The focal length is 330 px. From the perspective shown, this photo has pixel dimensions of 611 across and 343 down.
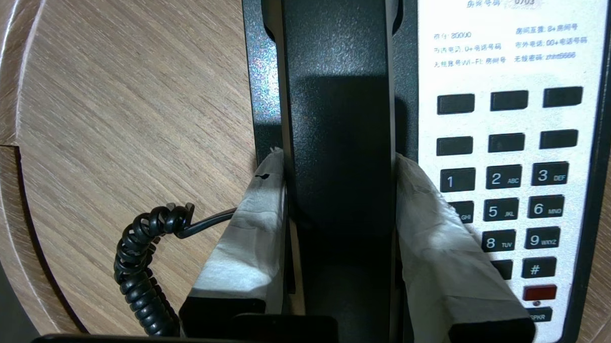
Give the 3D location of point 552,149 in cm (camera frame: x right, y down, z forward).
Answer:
(10.3, -0.9, 13.5)

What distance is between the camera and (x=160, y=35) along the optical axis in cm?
18.1

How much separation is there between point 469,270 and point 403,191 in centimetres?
3.0

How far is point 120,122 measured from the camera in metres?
0.186

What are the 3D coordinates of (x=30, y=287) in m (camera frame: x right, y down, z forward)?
(-0.162, 0.069, 0.192)

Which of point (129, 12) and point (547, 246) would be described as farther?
point (129, 12)

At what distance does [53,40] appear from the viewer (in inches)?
7.15

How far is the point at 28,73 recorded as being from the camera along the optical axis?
0.602ft

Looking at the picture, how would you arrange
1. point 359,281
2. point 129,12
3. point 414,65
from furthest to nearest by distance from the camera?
point 129,12, point 414,65, point 359,281

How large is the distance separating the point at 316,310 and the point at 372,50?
7.5 centimetres

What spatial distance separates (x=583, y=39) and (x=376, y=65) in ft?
0.327

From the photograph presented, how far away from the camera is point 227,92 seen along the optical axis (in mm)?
185

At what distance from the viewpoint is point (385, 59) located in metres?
0.087

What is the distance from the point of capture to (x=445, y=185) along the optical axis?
0.456 feet

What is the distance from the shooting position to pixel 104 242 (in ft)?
0.633

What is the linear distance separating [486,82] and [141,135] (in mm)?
175

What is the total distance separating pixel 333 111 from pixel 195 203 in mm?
129

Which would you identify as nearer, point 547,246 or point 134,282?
point 547,246

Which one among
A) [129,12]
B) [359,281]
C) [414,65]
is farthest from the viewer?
[129,12]

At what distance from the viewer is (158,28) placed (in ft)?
0.594

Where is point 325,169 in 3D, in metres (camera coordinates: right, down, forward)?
(0.005, 0.000, 0.091)

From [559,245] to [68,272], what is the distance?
0.263 metres

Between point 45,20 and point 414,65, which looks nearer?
point 414,65
